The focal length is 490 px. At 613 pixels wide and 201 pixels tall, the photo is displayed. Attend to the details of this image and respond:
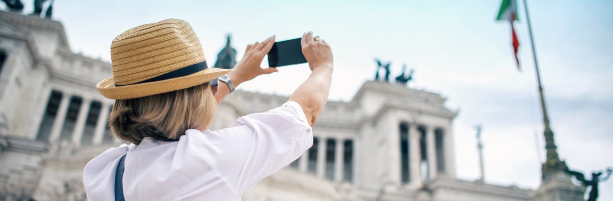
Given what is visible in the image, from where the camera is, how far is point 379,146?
38.2 meters

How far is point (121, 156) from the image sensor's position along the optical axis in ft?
6.05

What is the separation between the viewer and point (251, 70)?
2609mm

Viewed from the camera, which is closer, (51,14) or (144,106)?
(144,106)

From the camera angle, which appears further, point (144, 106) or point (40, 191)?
point (40, 191)

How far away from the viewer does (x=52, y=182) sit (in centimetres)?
1872

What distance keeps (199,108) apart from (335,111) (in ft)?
139

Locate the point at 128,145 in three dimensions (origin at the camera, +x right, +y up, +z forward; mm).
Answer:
(-745, -187, 2049)

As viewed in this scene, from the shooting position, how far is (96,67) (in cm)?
3897

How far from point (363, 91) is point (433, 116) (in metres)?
6.70

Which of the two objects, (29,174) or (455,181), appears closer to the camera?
(29,174)

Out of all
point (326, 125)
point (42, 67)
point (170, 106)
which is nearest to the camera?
point (170, 106)

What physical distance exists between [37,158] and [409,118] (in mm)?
25266

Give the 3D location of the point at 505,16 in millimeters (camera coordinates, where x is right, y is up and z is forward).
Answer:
(8415, 3563, 20797)

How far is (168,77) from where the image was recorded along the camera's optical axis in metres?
1.67

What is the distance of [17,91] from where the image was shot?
30.8 m

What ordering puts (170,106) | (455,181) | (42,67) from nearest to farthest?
(170,106) → (455,181) → (42,67)

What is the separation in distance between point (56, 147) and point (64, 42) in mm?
20414

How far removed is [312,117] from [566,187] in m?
13.2

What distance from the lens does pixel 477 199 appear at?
26500 mm

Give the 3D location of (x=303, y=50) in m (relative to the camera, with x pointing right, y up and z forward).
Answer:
(-0.01, 0.23, 2.22)

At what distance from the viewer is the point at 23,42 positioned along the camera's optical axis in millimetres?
29844

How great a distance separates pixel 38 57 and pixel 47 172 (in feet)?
55.7
